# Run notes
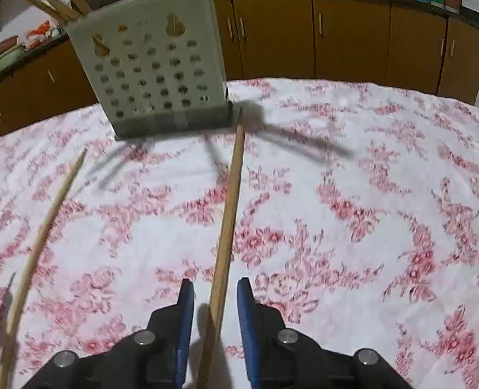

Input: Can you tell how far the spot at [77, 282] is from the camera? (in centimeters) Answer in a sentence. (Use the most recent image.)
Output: The spot at [77, 282] appears at a camera distance of 14.9 cm.
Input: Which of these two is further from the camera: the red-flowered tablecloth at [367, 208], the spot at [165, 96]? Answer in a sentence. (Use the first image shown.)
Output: Comparing the spot at [165, 96] and the red-flowered tablecloth at [367, 208], the more distant object is the spot at [165, 96].
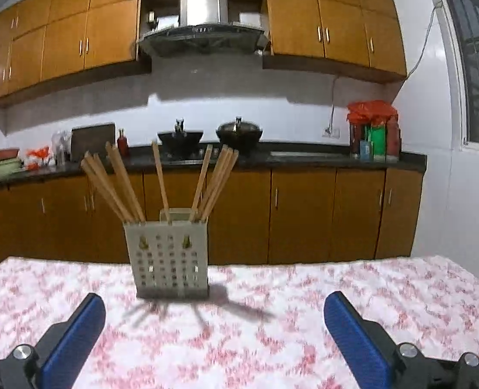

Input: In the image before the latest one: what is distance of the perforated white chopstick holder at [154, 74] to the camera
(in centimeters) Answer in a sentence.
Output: From the lens, the perforated white chopstick holder at [154, 74] is about 21.8 cm away.
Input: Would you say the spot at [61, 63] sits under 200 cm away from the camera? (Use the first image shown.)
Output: yes
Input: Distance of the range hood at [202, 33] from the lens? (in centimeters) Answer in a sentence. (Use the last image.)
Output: Seen from the camera, the range hood at [202, 33] lies at a depth of 150.4 cm.
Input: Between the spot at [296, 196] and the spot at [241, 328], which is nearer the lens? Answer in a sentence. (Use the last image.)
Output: Of the spot at [241, 328] and the spot at [296, 196], the one in front from the camera's view is the spot at [241, 328].
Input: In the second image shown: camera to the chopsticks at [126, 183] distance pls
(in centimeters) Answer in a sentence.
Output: Seen from the camera, the chopsticks at [126, 183] lie at a depth of 35.2 cm.
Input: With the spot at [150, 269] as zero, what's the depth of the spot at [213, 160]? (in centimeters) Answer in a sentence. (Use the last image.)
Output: The front-to-back separation from the spot at [150, 269] back to the spot at [213, 160] is 116.8 cm.
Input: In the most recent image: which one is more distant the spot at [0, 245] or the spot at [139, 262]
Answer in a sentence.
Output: Of the spot at [0, 245] and the spot at [139, 262], the one farther from the camera is the spot at [0, 245].
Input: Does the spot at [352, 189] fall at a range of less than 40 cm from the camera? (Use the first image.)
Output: yes
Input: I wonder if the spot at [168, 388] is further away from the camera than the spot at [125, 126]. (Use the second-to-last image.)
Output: no
